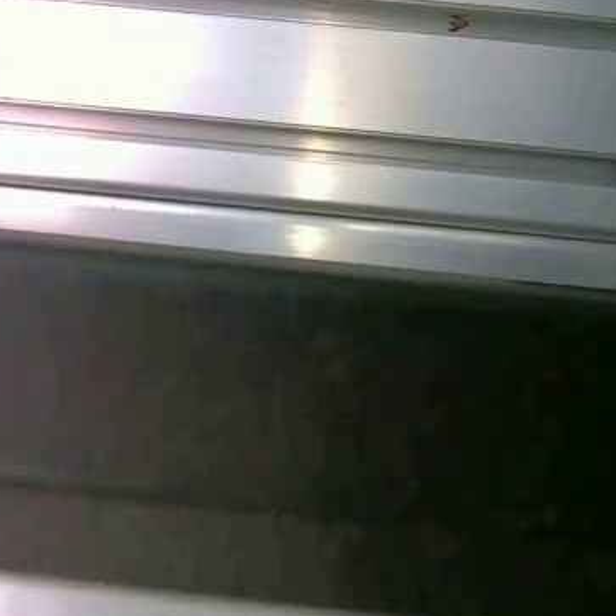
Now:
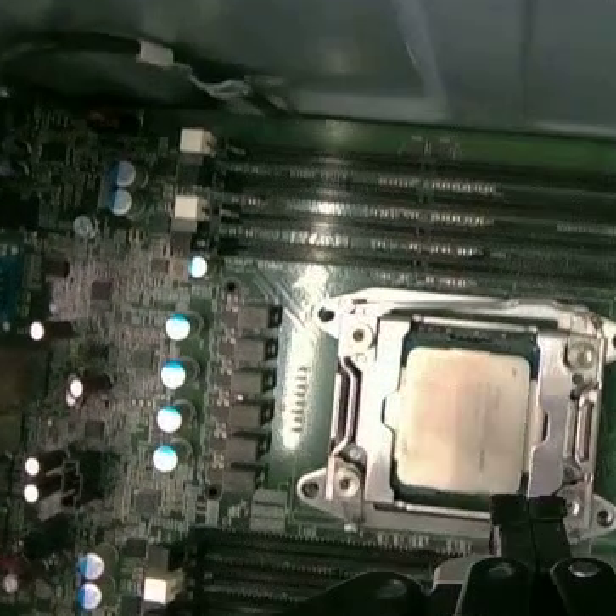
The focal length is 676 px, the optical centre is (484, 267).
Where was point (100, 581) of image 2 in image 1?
out of view
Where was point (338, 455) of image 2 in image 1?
out of view
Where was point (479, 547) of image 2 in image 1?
out of view
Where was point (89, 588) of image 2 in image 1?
out of view
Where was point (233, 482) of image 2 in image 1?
out of view
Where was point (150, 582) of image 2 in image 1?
out of view
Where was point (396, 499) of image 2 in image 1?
out of view
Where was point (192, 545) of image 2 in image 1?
out of view
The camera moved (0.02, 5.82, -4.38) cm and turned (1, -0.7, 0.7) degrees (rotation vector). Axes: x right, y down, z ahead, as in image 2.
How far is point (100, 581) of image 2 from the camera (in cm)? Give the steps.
In image 1: out of view, so can't triangulate
Depth by eye ≈ 21.3 cm
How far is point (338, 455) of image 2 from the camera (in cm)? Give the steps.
In image 1: out of view, so can't triangulate
Depth by eye ≈ 21.0 cm
